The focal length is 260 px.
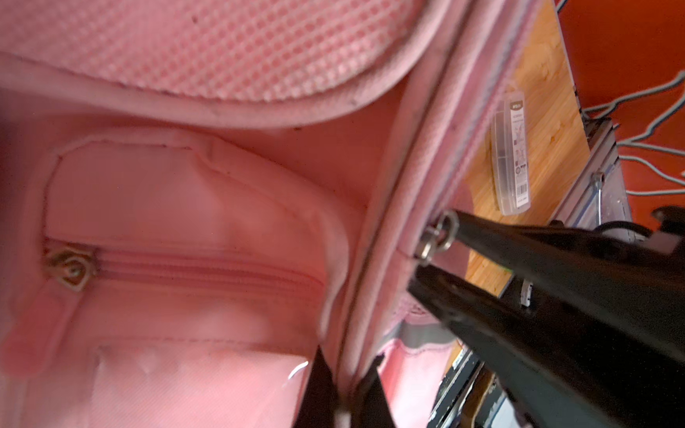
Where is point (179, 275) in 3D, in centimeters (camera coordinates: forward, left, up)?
(9.2, 5.6, -1.9)

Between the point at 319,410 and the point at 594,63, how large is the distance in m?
0.59

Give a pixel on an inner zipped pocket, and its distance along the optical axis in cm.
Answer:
[188, 272], 9.2 cm

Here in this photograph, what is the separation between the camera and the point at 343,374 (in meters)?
0.07

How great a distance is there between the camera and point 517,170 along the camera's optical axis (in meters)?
0.30

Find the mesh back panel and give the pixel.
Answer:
[204, 33]

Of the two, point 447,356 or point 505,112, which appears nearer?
point 447,356

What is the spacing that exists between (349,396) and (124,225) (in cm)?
8.2

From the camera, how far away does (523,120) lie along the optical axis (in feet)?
0.95

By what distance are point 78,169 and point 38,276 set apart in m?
0.04

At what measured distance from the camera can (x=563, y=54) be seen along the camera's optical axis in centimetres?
34.5

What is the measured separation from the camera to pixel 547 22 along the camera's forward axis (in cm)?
31.9

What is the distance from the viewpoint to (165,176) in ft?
0.26

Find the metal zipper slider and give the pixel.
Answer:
[435, 241]

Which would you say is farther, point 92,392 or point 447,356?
point 447,356

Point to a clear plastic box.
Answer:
(512,162)

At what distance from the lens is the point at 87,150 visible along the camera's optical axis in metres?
0.07

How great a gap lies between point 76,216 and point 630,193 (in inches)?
29.37

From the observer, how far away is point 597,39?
14.92 inches

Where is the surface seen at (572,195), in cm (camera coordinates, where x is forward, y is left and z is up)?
(39.8, -34.9, 2.8)

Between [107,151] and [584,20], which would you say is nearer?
[107,151]
